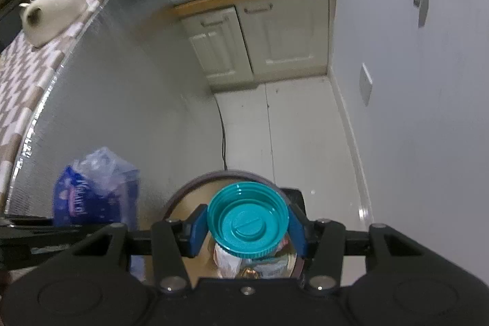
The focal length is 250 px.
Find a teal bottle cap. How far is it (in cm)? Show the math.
Pixel: (247, 214)
Edge pixels: (247, 181), (247, 258)
Size in the image = 258 - 181 = 77 px
Physical size: about 4.1 cm
Depth = focal length * physical size / size in the image = 250 * 4.1 / 77 = 13.3 cm
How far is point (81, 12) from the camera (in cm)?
38.9
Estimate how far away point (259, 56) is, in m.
1.014
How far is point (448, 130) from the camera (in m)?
0.304
